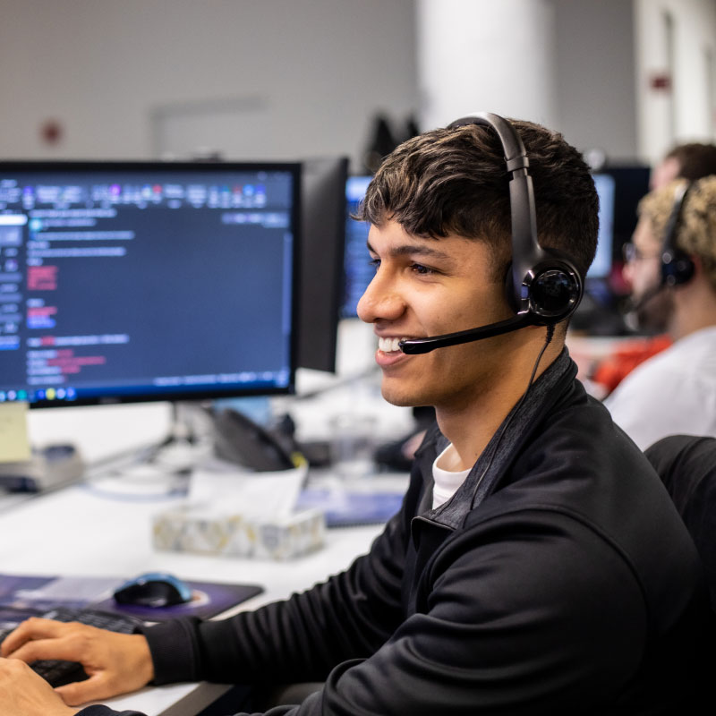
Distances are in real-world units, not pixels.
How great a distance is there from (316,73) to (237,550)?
225 inches

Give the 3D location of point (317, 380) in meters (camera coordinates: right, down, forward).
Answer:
(-0.13, 0.07, 2.89)

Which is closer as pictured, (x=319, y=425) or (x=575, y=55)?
(x=319, y=425)

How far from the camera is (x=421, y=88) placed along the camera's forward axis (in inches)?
161

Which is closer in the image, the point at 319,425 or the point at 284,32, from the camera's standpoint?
the point at 319,425

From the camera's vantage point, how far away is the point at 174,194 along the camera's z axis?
4.59 ft

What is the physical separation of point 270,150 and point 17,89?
6.60ft

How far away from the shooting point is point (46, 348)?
1.35 meters

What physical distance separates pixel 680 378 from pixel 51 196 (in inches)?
43.3

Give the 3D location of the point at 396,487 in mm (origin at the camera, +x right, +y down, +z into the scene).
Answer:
(72, 239, 1701)

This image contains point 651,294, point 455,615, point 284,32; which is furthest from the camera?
point 284,32

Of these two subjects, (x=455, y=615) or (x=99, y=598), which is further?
(x=99, y=598)

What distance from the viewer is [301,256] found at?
4.94 ft

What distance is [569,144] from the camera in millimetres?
888

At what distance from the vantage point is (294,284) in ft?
4.84

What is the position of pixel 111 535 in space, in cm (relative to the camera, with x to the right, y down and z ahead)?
(-38, 28, 143)

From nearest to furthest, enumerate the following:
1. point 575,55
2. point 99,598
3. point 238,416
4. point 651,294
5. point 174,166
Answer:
point 99,598, point 174,166, point 238,416, point 651,294, point 575,55

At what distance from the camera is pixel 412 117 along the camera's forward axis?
387 centimetres

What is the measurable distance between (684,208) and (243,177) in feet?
2.93

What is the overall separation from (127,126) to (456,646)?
711cm

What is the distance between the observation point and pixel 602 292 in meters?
3.83

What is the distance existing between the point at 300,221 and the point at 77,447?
0.74 meters

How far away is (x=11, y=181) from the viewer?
1309mm
